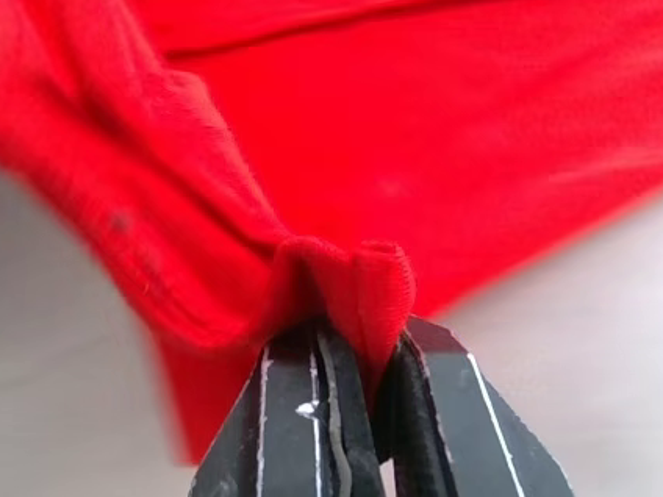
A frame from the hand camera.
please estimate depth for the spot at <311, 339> Roughly 7.7 cm from the viewpoint.
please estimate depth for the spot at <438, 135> Roughly 21.2 cm from the viewpoint.
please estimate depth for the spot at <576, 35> Roughly 23.1 cm from the viewpoint.
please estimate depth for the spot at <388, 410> Roughly 7.8 cm from the viewpoint.
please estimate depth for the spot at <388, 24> Roughly 23.7 cm from the viewpoint.
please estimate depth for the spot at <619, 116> Roughly 20.9 cm from the viewpoint.
